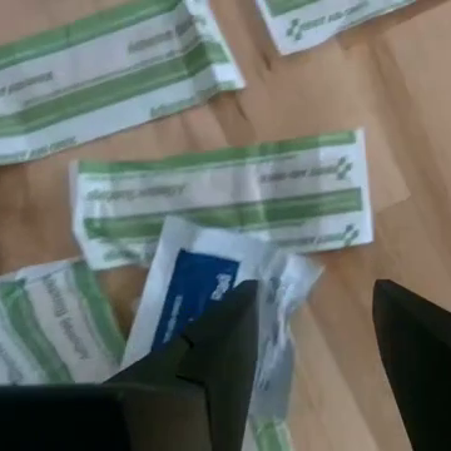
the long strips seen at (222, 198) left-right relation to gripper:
left
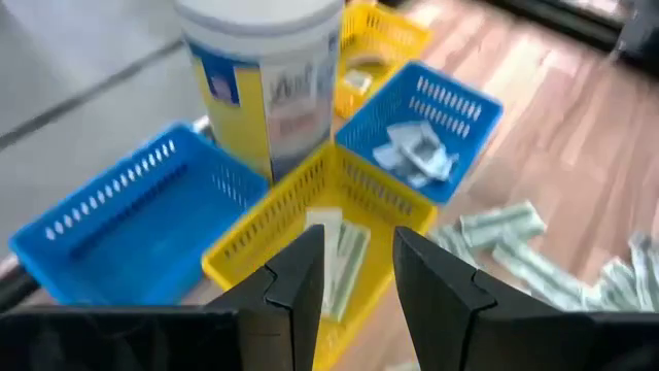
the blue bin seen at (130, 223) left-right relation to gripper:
left
